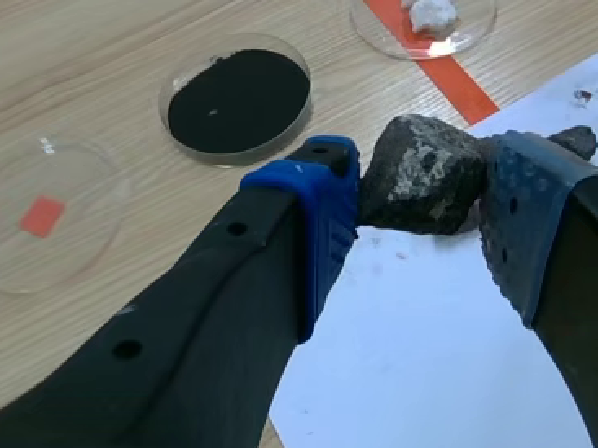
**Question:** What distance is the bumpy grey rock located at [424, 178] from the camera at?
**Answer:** 12 centimetres

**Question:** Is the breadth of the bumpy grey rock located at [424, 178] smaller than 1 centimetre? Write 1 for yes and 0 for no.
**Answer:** 0

